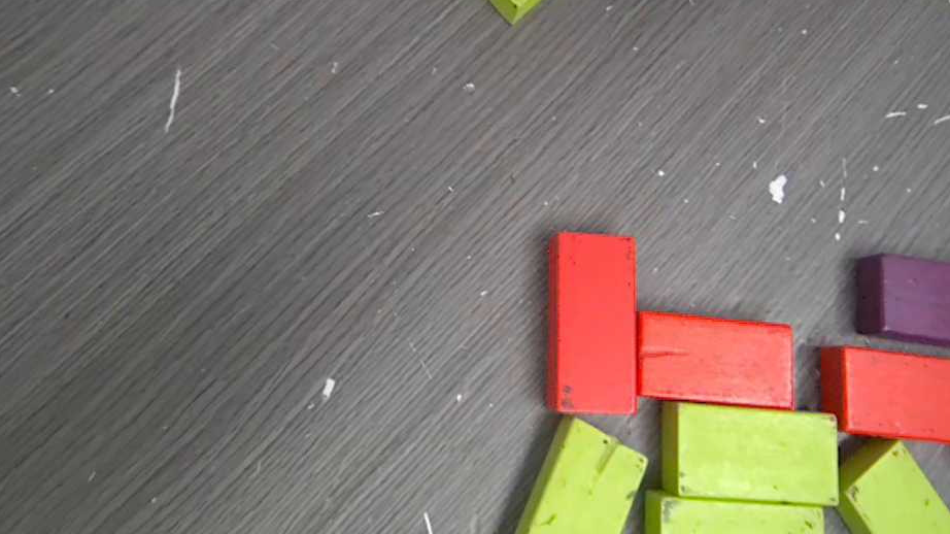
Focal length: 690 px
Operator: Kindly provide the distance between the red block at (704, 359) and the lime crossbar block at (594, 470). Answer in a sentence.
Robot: The straight-line distance between the red block at (704, 359) and the lime crossbar block at (594, 470) is 5.5 cm.
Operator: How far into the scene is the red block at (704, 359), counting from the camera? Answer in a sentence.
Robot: The red block at (704, 359) sits 24.6 cm from the camera.
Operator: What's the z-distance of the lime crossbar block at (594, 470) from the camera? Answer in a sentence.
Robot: The lime crossbar block at (594, 470) is at a depth of 23.4 cm.
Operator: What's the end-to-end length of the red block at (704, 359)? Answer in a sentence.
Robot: The physical length of the red block at (704, 359) comes to roughly 5.7 cm.
